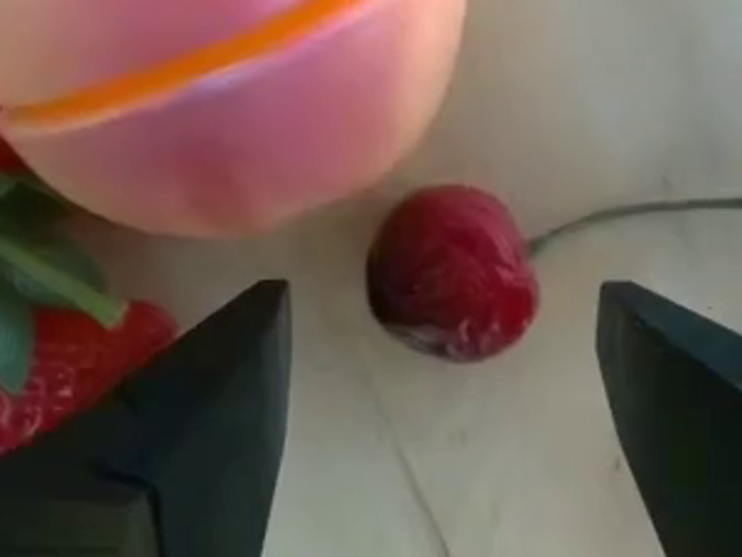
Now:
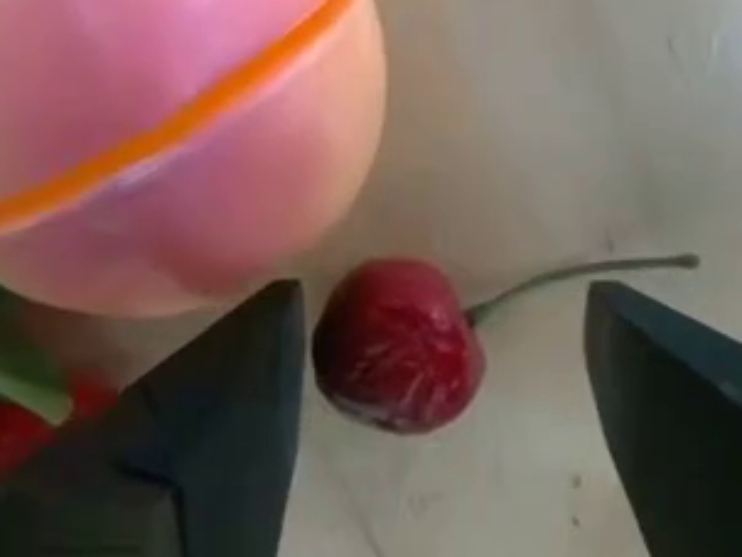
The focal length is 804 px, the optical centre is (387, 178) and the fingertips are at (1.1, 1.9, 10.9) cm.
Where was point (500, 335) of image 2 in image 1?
[555, 270]
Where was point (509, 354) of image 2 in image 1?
[563, 289]
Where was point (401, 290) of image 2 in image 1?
[460, 217]
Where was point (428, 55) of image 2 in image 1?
out of view
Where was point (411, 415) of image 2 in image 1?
[464, 343]
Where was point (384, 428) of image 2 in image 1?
[436, 354]
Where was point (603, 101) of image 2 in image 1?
[671, 41]
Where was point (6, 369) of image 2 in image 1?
[61, 272]
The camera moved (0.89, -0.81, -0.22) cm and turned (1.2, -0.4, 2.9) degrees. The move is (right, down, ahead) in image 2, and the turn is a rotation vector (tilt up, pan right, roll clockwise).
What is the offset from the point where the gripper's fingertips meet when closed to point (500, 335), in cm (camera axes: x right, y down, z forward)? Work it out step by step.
Same point in image 1: (555, 270)
Lens distortion: small
With the camera's turn undone = (555, 270) rotated by (-1.2, 0.4, -2.9) degrees = (566, 278)
Shift in x = 566 - 500 = 66 px
Pixels from centre = 566 - 387 = 179 px
Depth = (focal length * move right - pixels from centre * move ahead) / shift = (804 * 0.89 - 179 * (-0.22)) / 66 = (715.56 - (-39.38)) / 66 = 754.94 / 66 = 11.4 cm
Right of the camera = (x - centre x) * depth / focal length = (500 - 387) * 11.4 / 804 = 1.6 cm
Down from the camera = (y - centre y) * depth / focal length = (335 - 178) * 11.4 / 804 = 2.2 cm
From the fingertips = (right, down, depth) - fingertips = (1.6, 2.2, 11.4) - (1.1, 1.9, 10.9) = (0.5, 0.3, 0.5) cm
Is that point where the fingertips would close? yes
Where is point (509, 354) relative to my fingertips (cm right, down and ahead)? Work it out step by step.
Same point in image 1: (563, 289)
Lens distortion: small
With the camera's turn undone = (563, 289) rotated by (-1.2, 0.4, -2.9) degrees = (575, 297)
Shift in x = 575 - 509 = 66 px
Pixels from centre = 575 - 387 = 188 px
Depth = (focal length * move right - pixels from centre * move ahead) / shift = (804 * 0.89 - 188 * (-0.22)) / 66 = (715.56 - (-41.36)) / 66 = 756.92 / 66 = 11.5 cm
Right of the camera = (x - centre x) * depth / focal length = (509 - 387) * 11.5 / 804 = 1.7 cm
Down from the camera = (y - centre y) * depth / focal length = (354 - 178) * 11.5 / 804 = 2.5 cm
From the fingertips = (right, down, depth) - fingertips = (1.7, 2.5, 11.5) - (1.1, 1.9, 10.9) = (0.6, 0.6, 0.6) cm
Is that point where the fingertips would close? yes
